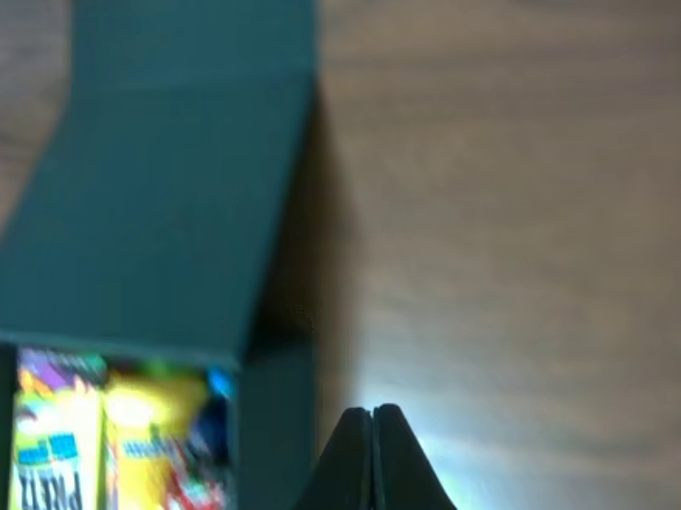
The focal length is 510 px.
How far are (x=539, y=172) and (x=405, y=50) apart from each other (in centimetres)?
10.2

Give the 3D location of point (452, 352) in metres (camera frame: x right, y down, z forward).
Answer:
(0.062, 0.054, 0.273)

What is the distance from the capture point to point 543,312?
10.05 inches

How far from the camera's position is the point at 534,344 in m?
0.257

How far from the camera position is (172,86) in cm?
34.2

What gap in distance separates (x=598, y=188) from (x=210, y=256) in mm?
199

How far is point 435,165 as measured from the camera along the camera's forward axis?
27.7 centimetres

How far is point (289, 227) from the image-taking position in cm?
31.1

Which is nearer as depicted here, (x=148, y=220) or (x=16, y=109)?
(x=148, y=220)

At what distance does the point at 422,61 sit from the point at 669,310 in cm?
18.1

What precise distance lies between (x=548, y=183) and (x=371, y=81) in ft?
0.378

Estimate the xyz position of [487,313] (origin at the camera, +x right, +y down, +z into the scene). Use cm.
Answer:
(7.9, 3.2, 26.6)

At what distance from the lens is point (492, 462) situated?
265 mm

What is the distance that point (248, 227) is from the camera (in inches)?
10.33

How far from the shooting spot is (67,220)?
0.313m

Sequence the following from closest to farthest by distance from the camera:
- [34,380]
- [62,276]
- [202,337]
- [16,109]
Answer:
[202,337] < [62,276] < [34,380] < [16,109]

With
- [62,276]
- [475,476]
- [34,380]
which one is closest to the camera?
[475,476]

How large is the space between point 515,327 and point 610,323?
0.046 meters

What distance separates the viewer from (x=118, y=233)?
0.959 feet

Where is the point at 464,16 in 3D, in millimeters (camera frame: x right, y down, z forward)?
(68, -129, 270)

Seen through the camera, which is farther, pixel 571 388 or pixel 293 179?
pixel 293 179

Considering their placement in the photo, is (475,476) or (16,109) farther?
(16,109)

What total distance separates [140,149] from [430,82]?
0.182 m
